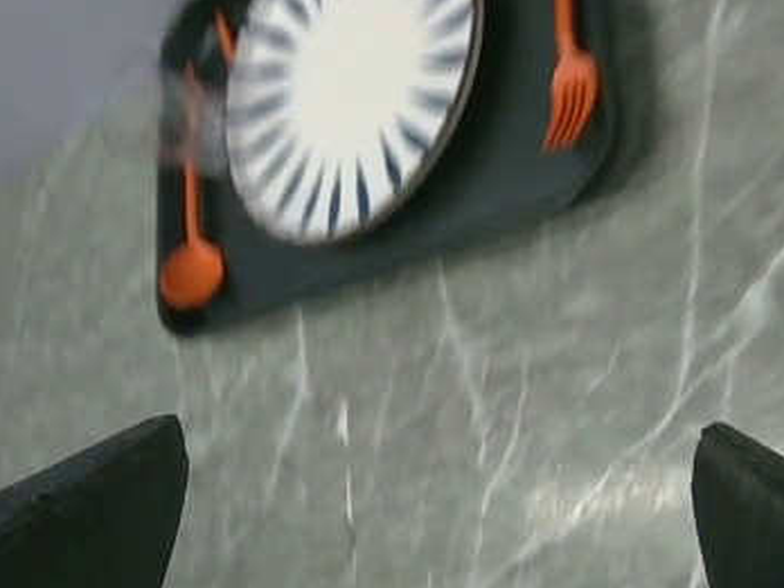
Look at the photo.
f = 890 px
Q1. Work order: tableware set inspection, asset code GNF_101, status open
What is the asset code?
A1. GNF_101

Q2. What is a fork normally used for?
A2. Picking up and eating food

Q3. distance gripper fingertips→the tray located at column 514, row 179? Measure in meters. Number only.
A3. 0.288

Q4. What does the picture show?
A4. A dark tray holding a blue-and-white plate and orange utensils sits on a grey marbled surface, with two dark gripper fingers at the lower edges.

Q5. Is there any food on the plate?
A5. No, none is visible

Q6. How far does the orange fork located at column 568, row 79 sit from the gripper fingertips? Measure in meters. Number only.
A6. 0.288

